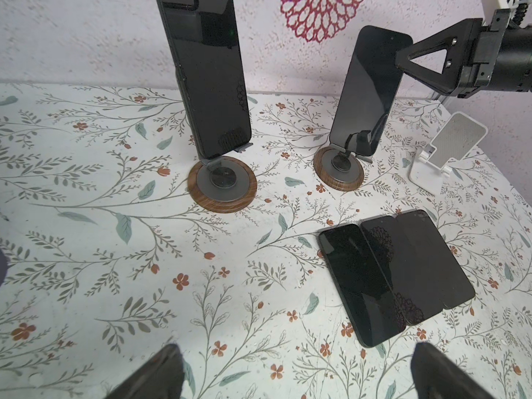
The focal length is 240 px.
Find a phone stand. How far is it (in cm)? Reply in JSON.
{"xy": [337, 166], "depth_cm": 41.7}
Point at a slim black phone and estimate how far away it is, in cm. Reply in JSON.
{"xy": [198, 23], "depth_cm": 22.1}
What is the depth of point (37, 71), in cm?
36.6
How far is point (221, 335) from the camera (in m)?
0.254
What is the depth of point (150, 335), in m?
0.238
